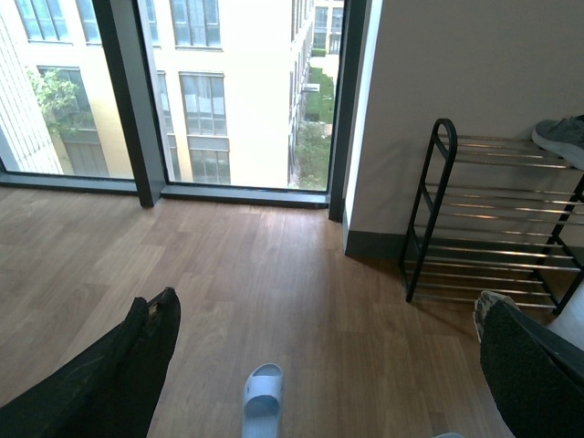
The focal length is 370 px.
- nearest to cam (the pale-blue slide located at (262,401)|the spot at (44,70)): The pale-blue slide located at (262,401).
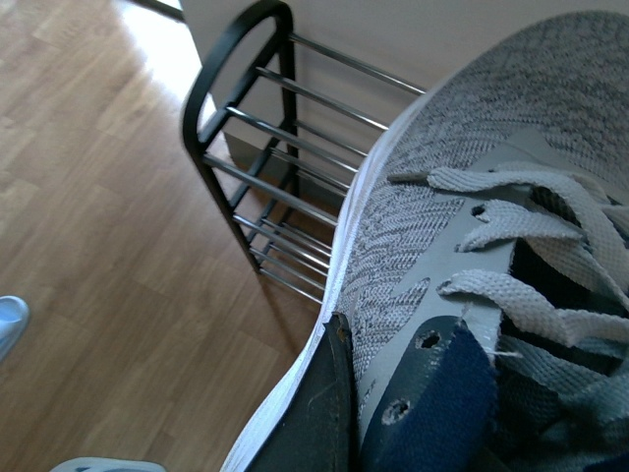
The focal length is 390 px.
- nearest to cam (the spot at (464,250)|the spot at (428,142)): The spot at (464,250).
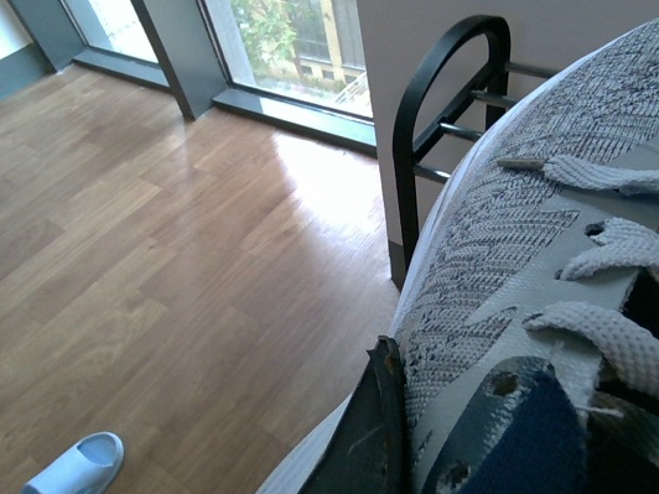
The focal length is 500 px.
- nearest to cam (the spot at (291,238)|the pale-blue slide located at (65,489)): The pale-blue slide located at (65,489).
